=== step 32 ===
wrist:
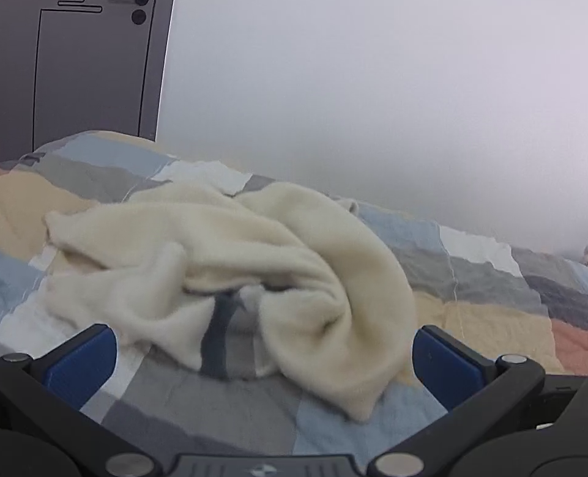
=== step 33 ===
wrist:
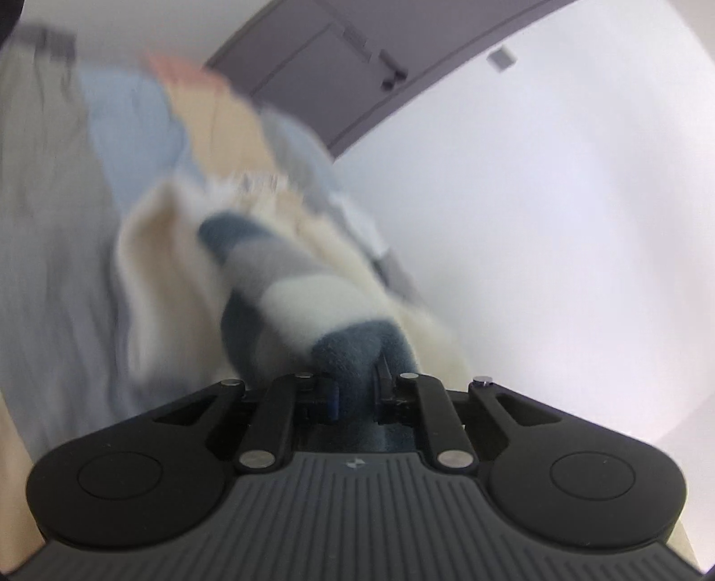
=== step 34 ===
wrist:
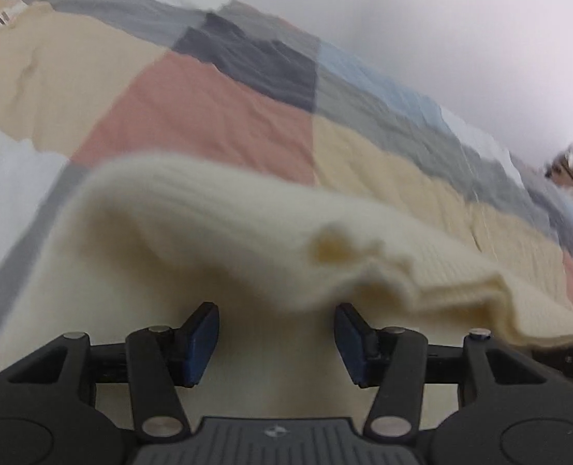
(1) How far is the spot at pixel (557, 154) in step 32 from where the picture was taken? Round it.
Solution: 139 cm
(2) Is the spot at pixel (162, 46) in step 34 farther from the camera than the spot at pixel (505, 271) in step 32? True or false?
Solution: False
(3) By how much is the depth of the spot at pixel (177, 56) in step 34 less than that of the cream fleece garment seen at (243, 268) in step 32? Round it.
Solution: 17 cm
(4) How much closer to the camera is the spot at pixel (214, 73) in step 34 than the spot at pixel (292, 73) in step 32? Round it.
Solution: 96 cm
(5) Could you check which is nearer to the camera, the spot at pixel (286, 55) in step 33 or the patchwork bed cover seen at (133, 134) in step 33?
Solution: The patchwork bed cover seen at (133, 134) in step 33
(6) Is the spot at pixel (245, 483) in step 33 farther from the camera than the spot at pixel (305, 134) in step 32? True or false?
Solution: False
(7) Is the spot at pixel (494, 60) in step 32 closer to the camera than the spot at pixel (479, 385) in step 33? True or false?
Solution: False
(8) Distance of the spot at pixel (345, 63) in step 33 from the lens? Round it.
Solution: 117 cm
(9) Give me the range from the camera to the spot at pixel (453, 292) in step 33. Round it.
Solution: 133 cm
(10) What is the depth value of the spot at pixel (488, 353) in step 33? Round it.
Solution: 137 cm
